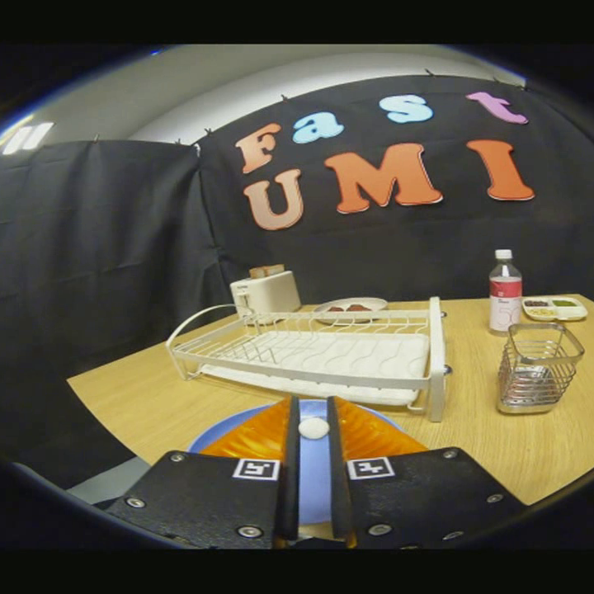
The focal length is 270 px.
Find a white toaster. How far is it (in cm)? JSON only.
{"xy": [266, 291], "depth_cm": 69.6}
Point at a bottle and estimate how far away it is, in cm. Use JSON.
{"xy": [506, 293], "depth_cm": 36.5}
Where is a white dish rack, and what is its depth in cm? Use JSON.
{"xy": [312, 355], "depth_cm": 46.8}
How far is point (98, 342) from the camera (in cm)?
79.7
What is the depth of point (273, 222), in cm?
94.3
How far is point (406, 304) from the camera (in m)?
0.716
